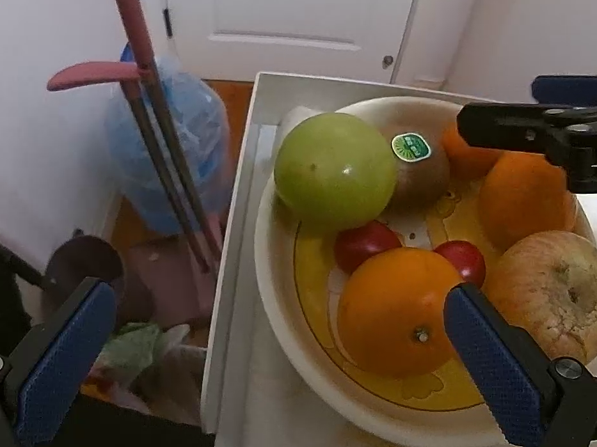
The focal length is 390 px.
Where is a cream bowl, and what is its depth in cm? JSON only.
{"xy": [277, 291], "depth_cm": 15.8}
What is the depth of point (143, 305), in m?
0.790
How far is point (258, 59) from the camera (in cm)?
126.5
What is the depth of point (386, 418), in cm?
12.9
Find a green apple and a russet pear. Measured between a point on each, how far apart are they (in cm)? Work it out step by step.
Green apple: at (334, 171), depth ≈ 15.1 cm
Russet pear: at (557, 294), depth ≈ 12.3 cm
Offset in the image plane ≈ 10.3 cm
Depth offset = 15.1 − 12.3 = 2.8 cm
Straight-line distance = √(offset in the image plane² + depth offset²) = √(10.3² + 2.8²) = 10.7 cm
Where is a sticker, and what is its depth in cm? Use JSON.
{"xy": [412, 147], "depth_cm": 19.4}
